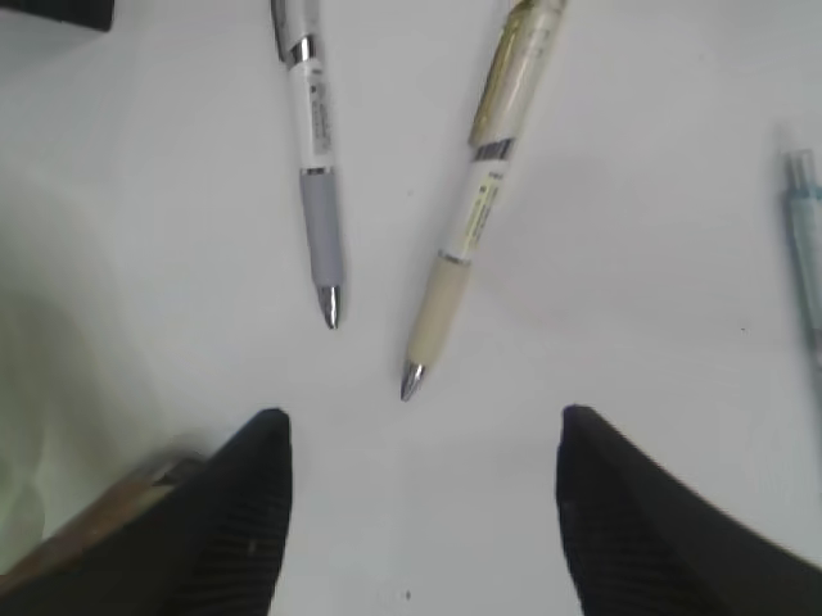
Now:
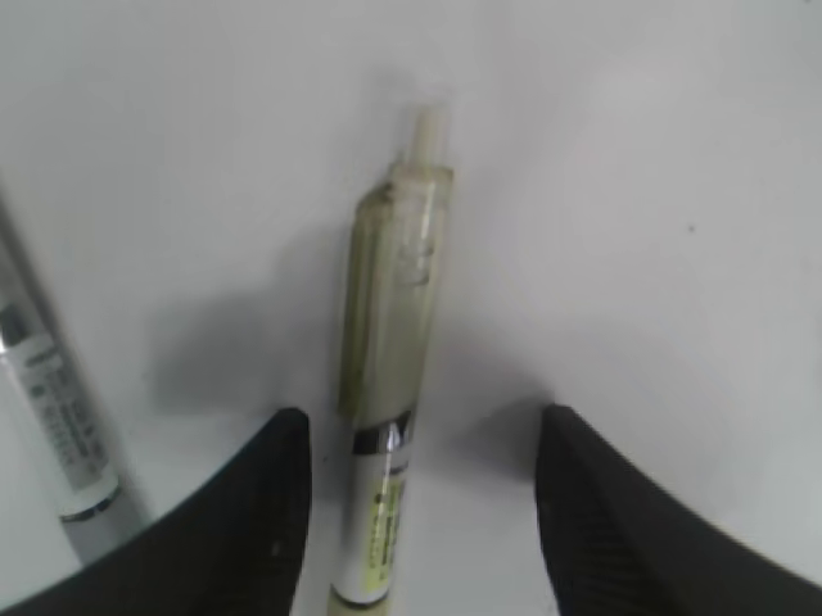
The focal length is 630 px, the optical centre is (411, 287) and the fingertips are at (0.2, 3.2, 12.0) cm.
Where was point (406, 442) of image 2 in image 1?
[505, 159]
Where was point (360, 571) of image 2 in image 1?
[459, 236]
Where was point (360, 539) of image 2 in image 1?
[464, 214]
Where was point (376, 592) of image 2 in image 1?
[465, 254]
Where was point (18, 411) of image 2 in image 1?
[300, 98]
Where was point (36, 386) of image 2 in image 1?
[313, 86]
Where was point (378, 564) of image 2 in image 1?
[470, 233]
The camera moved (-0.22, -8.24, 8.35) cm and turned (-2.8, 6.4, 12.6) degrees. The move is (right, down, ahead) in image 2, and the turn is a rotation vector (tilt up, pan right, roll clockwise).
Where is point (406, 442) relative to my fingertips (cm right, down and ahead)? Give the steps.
Same point in image 1: (505, 159)
Lens distortion: small
Corrected for the turn = (505, 159) rotated by (2.8, -6.4, -12.6) degrees = (402, 118)
Shift in y = 118 - 442 = -324 px
Pixels from centre = 118 - 287 = -169 px
Depth = (focal length * move down - pixels from centre * move ahead) / shift = (630 * (-8.24) - (-169) * 8.35) / (-324) = (-5191.2 - (-1411.15)) / (-324) = -3780.05 / (-324) = 11.7 cm
Right of the camera = (x - centre x) * depth / focal length = (406 - 411) * 11.7 / 630 = -0.1 cm
Down from the camera = (y - centre y) * depth / focal length = (442 - 287) * 11.7 / 630 = 2.9 cm
Offset = (right, down, depth) - fingertips = (-0.1, 2.9, 11.7) - (0.2, 3.2, 12.0) = (-0.3, -0.3, -0.3) cm
Would the fingertips close on that exact spot? yes
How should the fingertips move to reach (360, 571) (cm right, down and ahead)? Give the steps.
Same point in image 1: (459, 236)
Lens distortion: small
Corrected for the turn = (459, 236) rotated by (2.8, -6.4, -12.6) degrees = (373, 204)
Shift in y = 204 - 571 = -367 px
Pixels from centre = 204 - 287 = -83 px
Depth = (focal length * move down - pixels from centre * move ahead) / shift = (630 * (-8.24) - (-83) * 8.35) / (-367) = (-5191.2 - (-693.05)) / (-367) = -4498.15 / (-367) = 12.3 cm
Right of the camera = (x - centre x) * depth / focal length = (360 - 411) * 12.3 / 630 = -1.0 cm
Down from the camera = (y - centre y) * depth / focal length = (571 - 287) * 12.3 / 630 = 5.5 cm
Offset = (right, down, depth) - fingertips = (-1.0, 5.5, 12.3) - (0.2, 3.2, 12.0) = (-1.2, 2.3, 0.3) cm
Would the fingertips close on that exact spot? no
